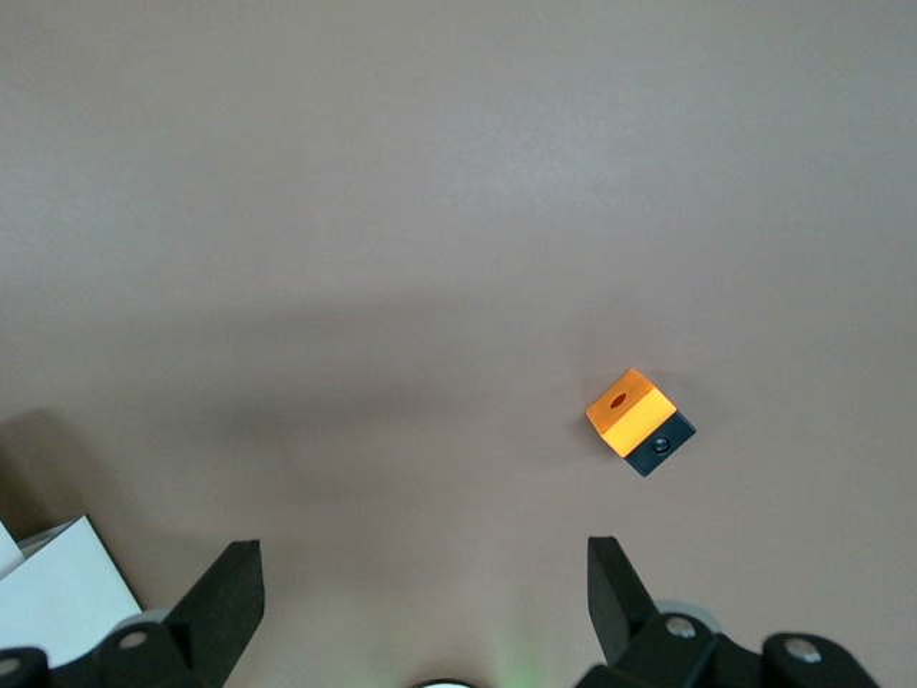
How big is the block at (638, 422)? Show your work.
Real size ~ 9.0 cm
Endpoints: (609, 390), (669, 455)
Size in the image = sqrt((669 - 609)**2 + (455 - 390)**2) = 88 px
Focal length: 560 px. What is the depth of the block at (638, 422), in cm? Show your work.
Depth = focal length * real size / size in the image = 560 * 9.0 / 88 = 57.3 cm
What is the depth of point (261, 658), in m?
0.687
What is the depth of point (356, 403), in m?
0.611
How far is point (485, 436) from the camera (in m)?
0.620
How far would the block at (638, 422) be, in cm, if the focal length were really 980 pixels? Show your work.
Depth = focal length * real size / size in the image = 980 * 9.0 / 88 = 100.2 cm
